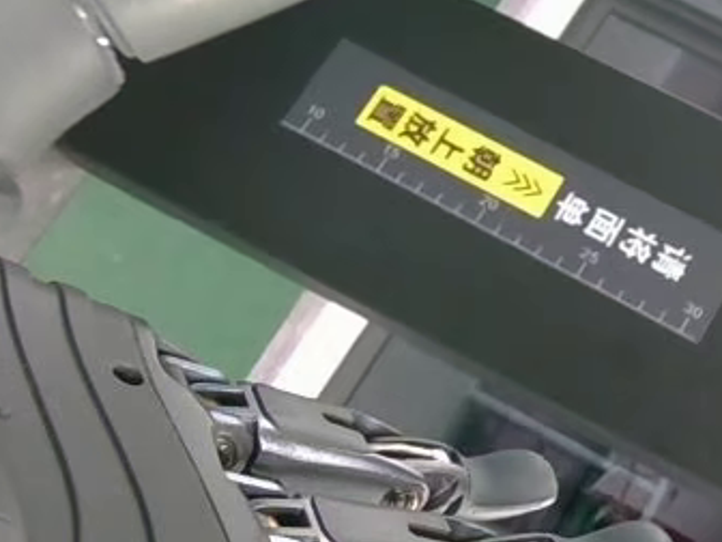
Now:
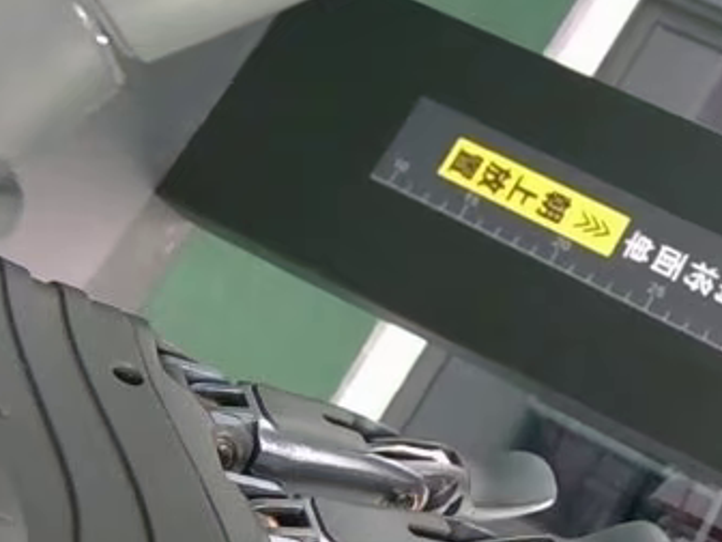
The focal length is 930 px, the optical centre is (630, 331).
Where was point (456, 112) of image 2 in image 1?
[379, 58]
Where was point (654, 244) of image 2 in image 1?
[589, 206]
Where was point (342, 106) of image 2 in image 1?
[253, 45]
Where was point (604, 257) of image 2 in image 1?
[535, 218]
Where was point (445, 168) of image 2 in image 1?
[364, 118]
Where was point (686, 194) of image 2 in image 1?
[626, 154]
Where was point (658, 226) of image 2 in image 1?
[594, 188]
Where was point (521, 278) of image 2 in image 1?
[443, 238]
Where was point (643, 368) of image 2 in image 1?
[572, 339]
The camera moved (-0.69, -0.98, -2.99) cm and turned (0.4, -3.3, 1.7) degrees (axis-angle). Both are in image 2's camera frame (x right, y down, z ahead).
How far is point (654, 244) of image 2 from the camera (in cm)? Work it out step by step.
Same point in image 1: (589, 206)
Lens distortion: small
Without the rotation = (589, 206) rotated by (-0.4, 3.3, -1.7) degrees = (639, 213)
Shift in y = 213 - 244 = -31 px
Pixels from centre = 213 - 331 = -118 px
Depth = (focal length * move down - pixels from centre * move ahead) / shift = (930 * (-0.98) - (-118) * (-2.99)) / (-31) = (-911.4 - 352.82) / (-31) = -1264.22 / (-31) = 40.8 cm
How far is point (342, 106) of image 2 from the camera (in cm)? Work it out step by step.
Same point in image 1: (253, 45)
Lens distortion: small
Without the rotation = (253, 45) rotated by (-0.4, 3.3, -1.7) degrees = (307, 68)
Shift in y = 68 - 106 = -38 px
Pixels from centre = 68 - 331 = -263 px
Depth = (focal length * move down - pixels from centre * move ahead) / shift = (930 * (-0.98) - (-263) * (-2.99)) / (-38) = (-911.4 - 786.37) / (-38) = -1697.77 / (-38) = 44.7 cm
